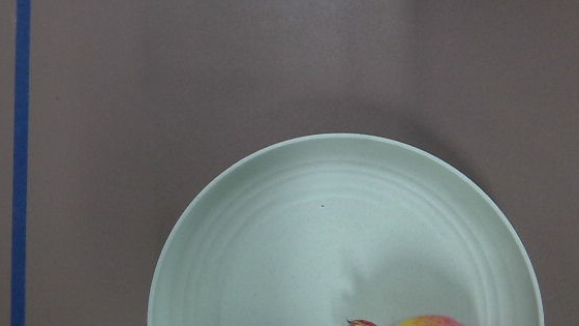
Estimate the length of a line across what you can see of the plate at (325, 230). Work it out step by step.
Physical size ≈ 21.6 cm
Edges: (156, 265), (530, 265)
Size in pixels = 530 - 156 = 374 px
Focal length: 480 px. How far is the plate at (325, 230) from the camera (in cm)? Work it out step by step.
Depth = focal length · physical size / size in pixels = 480 · 21.6 / 374 = 27.7 cm
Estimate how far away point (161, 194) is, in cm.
31.3
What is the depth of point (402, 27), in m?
0.304
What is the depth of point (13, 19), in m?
0.319
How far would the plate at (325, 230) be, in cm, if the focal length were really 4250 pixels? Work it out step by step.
Depth = focal length · physical size / size in pixels = 4250 · 21.6 / 374 = 245.5 cm
